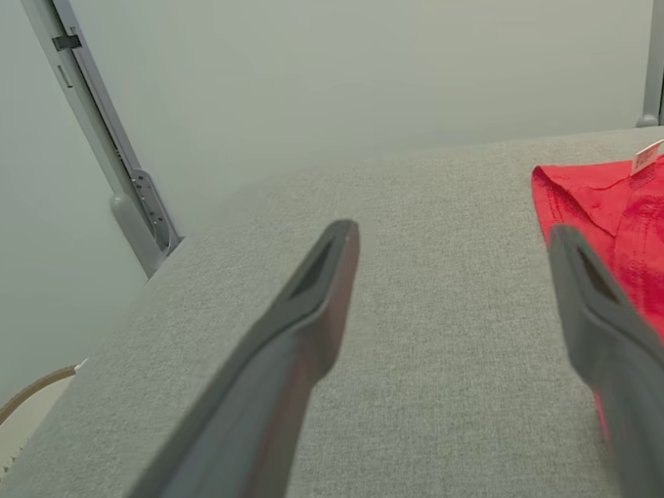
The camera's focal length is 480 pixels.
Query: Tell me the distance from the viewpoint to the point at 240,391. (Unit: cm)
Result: 7 cm from the camera.
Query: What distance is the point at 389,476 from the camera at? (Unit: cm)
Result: The point at 389,476 sits about 22 cm away.
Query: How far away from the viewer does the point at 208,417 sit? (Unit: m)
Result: 0.07 m or so.
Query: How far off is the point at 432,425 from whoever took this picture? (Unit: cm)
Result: The point at 432,425 sits about 24 cm away.
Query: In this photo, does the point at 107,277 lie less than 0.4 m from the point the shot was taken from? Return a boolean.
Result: false
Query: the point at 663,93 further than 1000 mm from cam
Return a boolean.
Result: false
